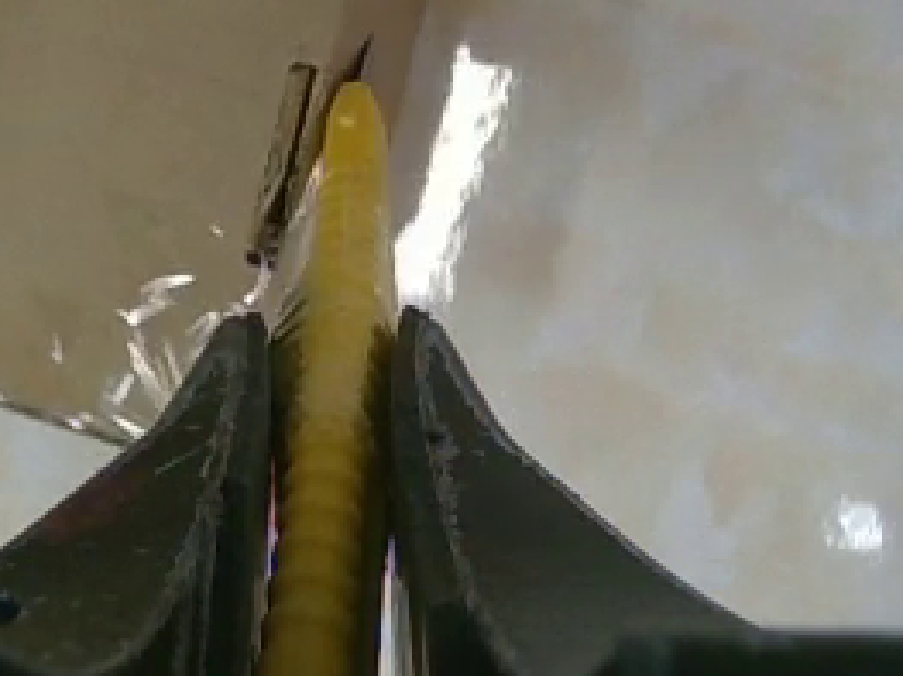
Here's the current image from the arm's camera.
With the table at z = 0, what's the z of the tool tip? 3.7 inches
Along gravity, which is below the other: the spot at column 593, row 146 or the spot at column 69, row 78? the spot at column 593, row 146
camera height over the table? 8.9 inches
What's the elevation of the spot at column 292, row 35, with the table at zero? 2.4 inches
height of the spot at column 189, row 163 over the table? 2.4 inches
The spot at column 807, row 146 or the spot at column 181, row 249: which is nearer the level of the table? the spot at column 807, row 146
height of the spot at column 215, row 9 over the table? 2.4 inches
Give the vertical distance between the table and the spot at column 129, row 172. 2.4 inches
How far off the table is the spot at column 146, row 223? 2.4 inches
